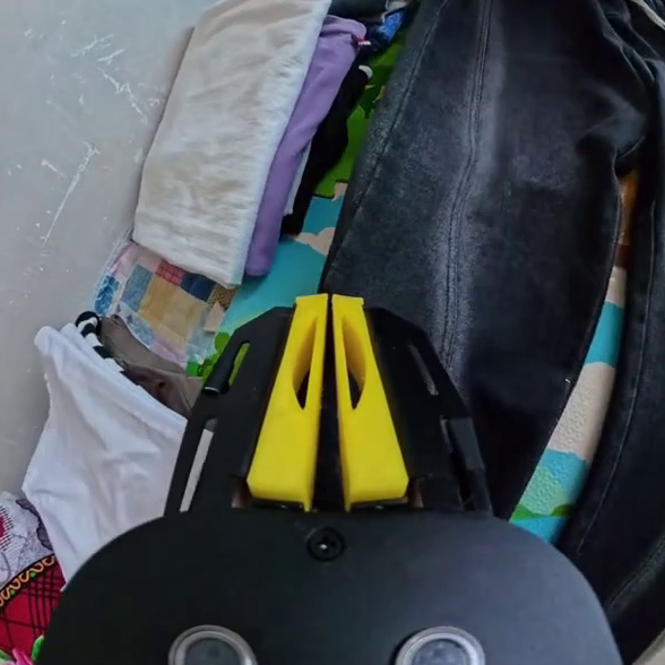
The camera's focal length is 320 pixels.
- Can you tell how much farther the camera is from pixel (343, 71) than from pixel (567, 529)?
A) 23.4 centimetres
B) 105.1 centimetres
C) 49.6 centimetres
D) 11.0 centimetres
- D
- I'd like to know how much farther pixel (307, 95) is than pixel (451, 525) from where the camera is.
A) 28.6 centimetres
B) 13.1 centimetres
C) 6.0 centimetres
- A
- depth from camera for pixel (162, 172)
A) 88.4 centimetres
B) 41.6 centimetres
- B
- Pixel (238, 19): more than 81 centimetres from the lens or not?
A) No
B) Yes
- A
